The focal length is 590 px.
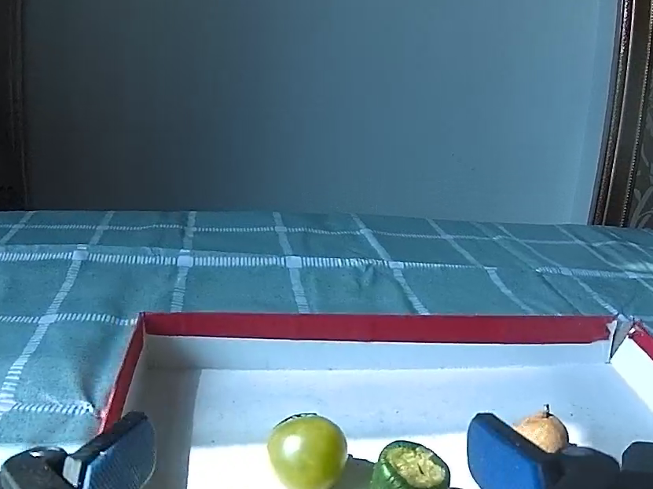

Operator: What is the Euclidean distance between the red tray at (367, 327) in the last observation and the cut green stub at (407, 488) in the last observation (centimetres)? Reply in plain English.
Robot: Between the red tray at (367, 327) in the last observation and the cut green stub at (407, 488) in the last observation, the distance is 13.5 cm.
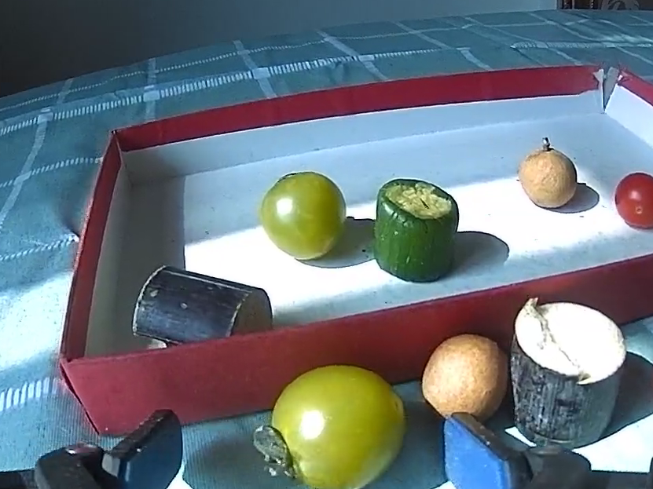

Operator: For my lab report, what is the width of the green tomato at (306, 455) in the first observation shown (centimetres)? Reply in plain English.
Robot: A grasp on the green tomato at (306, 455) in the first observation shown requires a jaw opening of about 3.5 cm.
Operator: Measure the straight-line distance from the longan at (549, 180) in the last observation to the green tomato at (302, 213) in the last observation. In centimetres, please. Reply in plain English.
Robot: The vector from the longan at (549, 180) in the last observation to the green tomato at (302, 213) in the last observation has a length of 11.6 cm.
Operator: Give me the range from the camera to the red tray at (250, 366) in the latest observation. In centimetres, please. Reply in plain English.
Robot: The red tray at (250, 366) in the latest observation appears at a camera distance of 16.0 cm.
